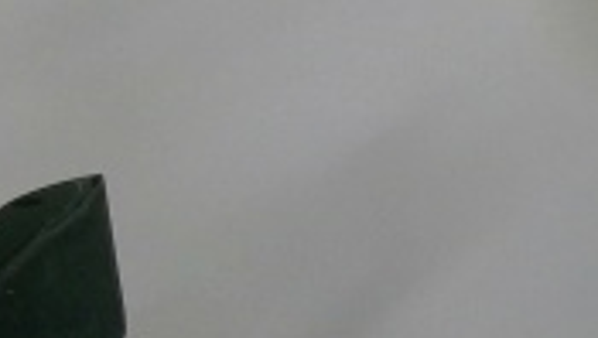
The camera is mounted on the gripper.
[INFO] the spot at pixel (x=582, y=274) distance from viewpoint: 18.6 centimeters
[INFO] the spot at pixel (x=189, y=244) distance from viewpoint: 17.9 centimeters
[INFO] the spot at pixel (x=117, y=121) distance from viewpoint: 19.1 centimeters
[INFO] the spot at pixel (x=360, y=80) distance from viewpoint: 20.4 centimeters
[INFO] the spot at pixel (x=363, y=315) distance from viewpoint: 17.5 centimeters
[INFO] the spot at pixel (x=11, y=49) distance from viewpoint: 19.7 centimeters
